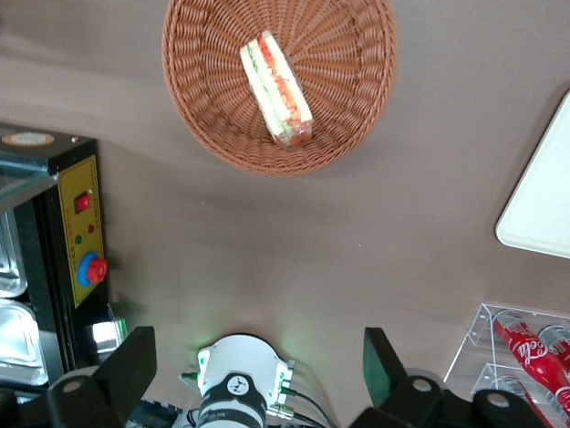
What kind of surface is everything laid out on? Everything is on a plain, smooth greyish-brown surface.
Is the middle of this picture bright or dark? Bright
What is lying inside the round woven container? A wrapped sandwich is lying in the wicker basket.
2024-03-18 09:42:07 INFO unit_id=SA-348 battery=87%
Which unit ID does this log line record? The log line records the unit ID SA-348.
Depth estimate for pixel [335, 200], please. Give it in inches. 22.9 inches
